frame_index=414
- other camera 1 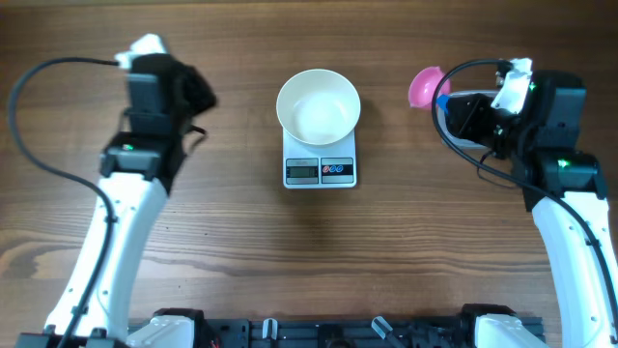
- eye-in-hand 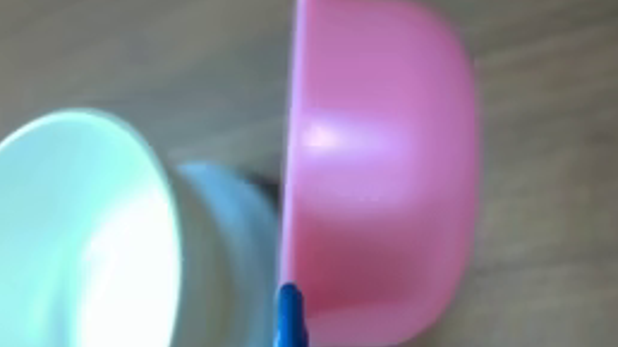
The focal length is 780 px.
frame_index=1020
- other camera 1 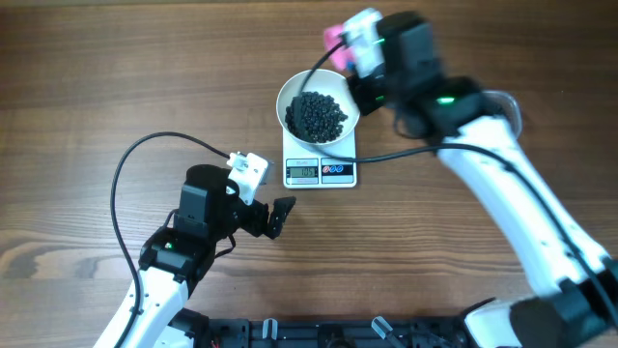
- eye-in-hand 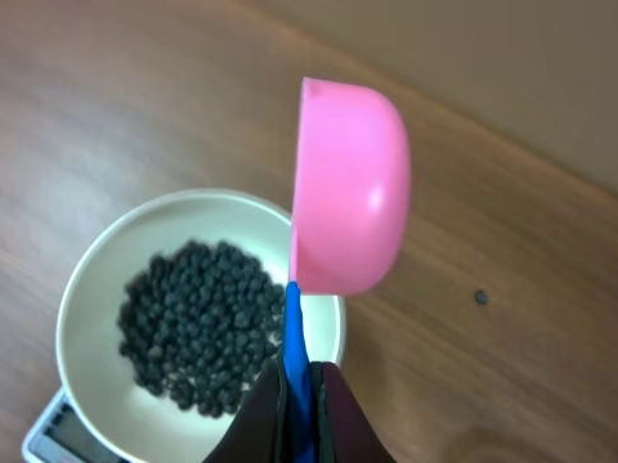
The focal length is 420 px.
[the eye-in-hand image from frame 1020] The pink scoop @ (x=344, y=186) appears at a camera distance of 0.115 m.
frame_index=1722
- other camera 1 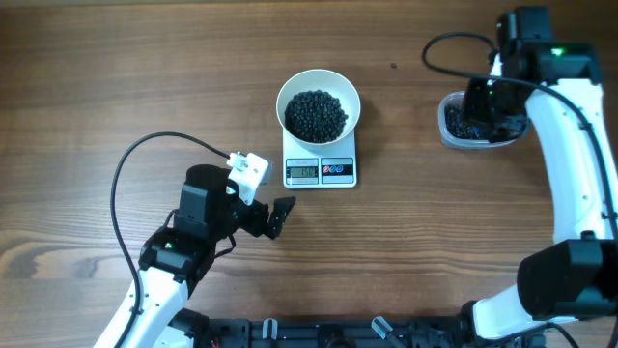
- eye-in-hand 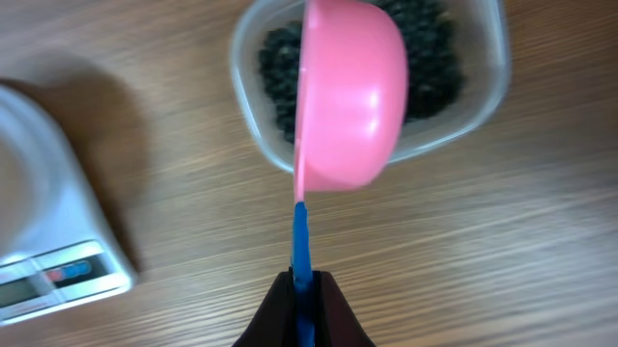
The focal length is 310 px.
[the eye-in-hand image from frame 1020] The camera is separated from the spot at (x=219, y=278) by 0.306 m.
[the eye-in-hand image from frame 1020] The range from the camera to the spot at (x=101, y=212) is 0.379 m.
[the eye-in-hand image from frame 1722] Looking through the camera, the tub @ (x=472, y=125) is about 0.193 m away.
